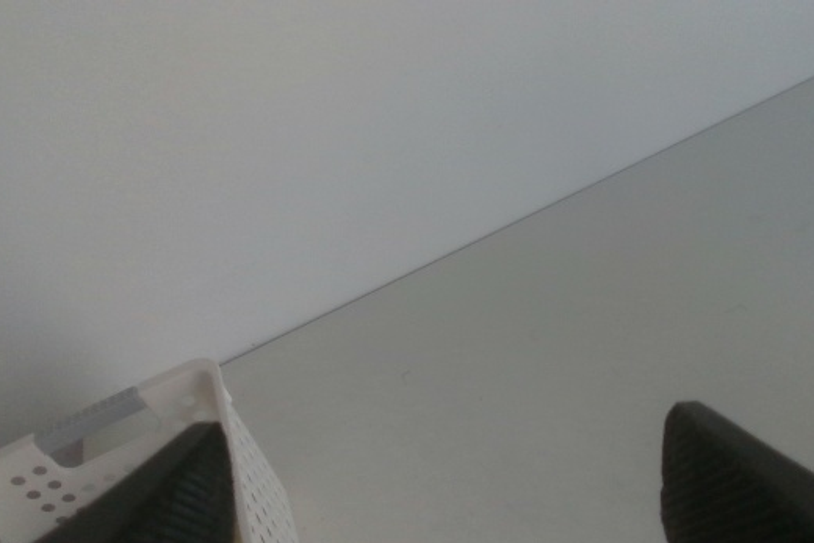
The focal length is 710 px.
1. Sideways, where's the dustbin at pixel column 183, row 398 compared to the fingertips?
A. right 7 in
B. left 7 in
B. left 7 in
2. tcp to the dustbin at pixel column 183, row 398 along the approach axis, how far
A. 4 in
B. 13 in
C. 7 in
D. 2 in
B. 13 in
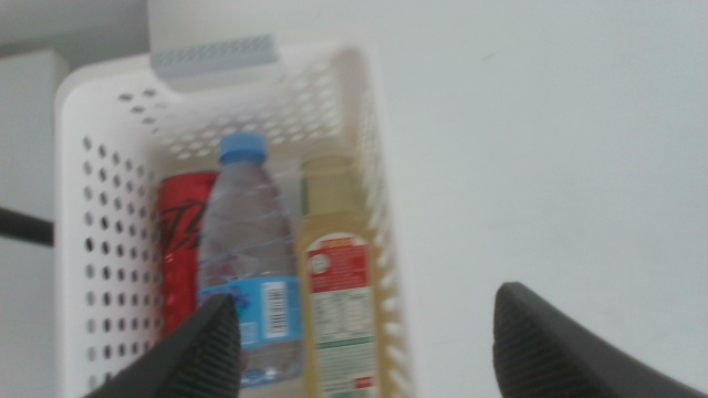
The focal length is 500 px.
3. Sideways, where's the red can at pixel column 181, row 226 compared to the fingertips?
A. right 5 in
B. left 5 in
B. left 5 in
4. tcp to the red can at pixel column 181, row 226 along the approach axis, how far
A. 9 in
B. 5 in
A. 9 in
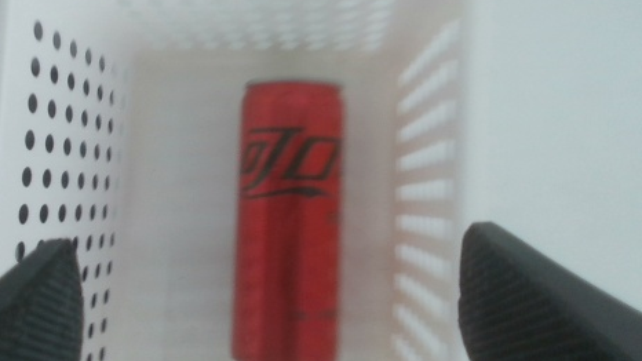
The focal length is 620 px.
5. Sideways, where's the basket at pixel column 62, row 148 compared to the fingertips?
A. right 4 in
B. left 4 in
B. left 4 in
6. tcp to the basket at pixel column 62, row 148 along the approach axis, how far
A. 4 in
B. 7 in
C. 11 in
B. 7 in
